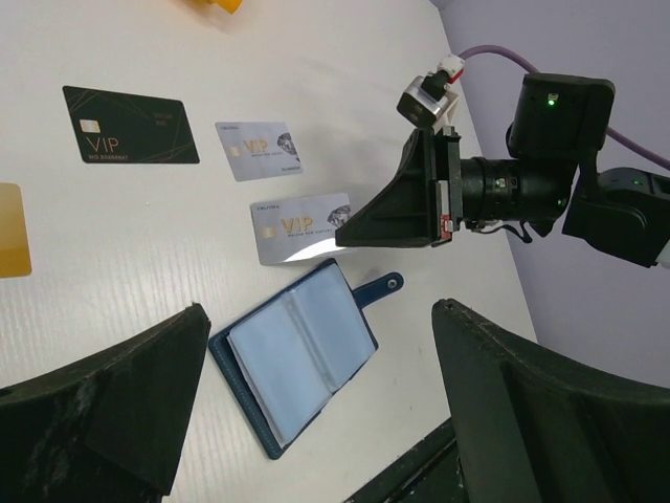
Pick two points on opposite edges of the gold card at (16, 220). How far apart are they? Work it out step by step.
Actual size ≈ 5.3 cm
Edges: (16, 184), (16, 277)
Size in the image = 277 − 184 = 93 px
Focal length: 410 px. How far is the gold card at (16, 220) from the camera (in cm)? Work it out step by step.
Distance = focal length × actual size / size in the image = 410 × 5.3 / 93 = 23.4 cm
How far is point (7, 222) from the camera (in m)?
0.224
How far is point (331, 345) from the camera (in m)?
0.363
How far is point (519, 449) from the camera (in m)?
0.081
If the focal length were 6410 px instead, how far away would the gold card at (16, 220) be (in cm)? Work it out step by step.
Distance = focal length × actual size / size in the image = 6410 × 5.3 / 93 = 365.3 cm
